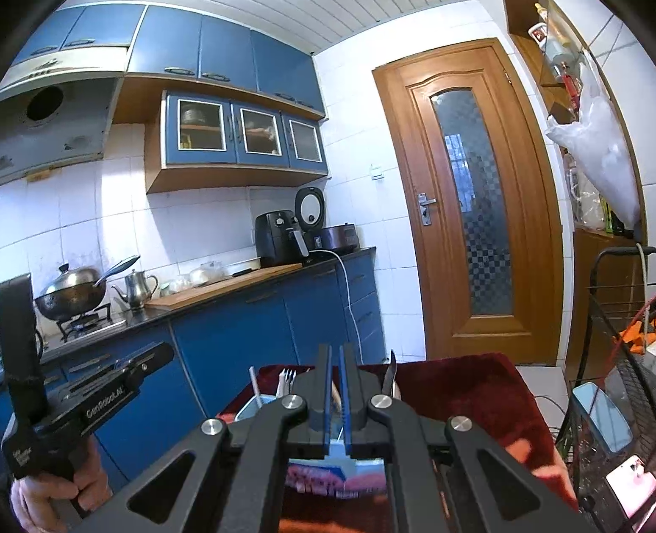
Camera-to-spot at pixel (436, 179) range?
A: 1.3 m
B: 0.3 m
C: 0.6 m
A: 1.3 m

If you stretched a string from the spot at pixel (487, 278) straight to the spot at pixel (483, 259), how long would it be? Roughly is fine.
0.1 m

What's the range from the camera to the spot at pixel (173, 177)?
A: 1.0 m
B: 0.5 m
A: 1.0 m

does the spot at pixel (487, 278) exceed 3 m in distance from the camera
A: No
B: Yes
A: No

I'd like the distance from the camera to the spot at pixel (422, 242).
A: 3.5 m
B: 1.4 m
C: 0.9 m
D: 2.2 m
B: 1.4 m

